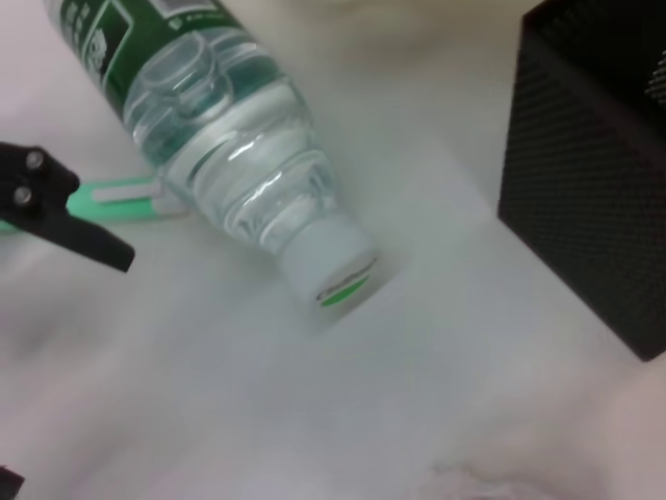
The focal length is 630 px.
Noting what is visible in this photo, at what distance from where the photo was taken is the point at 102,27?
22.4 centimetres

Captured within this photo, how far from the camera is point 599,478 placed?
0.200 m

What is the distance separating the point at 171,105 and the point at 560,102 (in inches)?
4.94

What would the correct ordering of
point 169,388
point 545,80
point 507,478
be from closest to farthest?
point 545,80 → point 507,478 → point 169,388

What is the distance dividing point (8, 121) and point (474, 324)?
0.762ft

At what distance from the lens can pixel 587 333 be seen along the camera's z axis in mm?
215

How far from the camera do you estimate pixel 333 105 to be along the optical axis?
0.264 meters

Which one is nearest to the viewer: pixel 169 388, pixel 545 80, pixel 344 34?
pixel 545 80

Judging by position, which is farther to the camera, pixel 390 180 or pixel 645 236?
pixel 390 180

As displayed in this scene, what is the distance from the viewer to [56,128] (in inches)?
11.43

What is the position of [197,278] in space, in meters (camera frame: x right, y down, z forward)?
(-0.057, 0.011, 0.250)

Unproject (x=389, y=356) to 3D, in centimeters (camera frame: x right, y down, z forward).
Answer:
(1.8, 3.8, 22.5)

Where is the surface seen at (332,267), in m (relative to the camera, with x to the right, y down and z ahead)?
(-0.002, 0.005, 0.198)

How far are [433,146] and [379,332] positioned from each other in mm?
77

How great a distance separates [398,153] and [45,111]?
0.168 metres

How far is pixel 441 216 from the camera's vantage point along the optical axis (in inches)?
9.40

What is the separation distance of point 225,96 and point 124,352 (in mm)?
109

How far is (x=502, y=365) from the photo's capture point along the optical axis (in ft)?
0.710

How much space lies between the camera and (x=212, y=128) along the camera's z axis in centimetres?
20.3

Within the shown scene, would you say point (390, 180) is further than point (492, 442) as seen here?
Yes

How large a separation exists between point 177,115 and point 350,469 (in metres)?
0.132

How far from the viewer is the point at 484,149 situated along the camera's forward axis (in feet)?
0.801

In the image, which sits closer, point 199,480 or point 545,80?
point 545,80
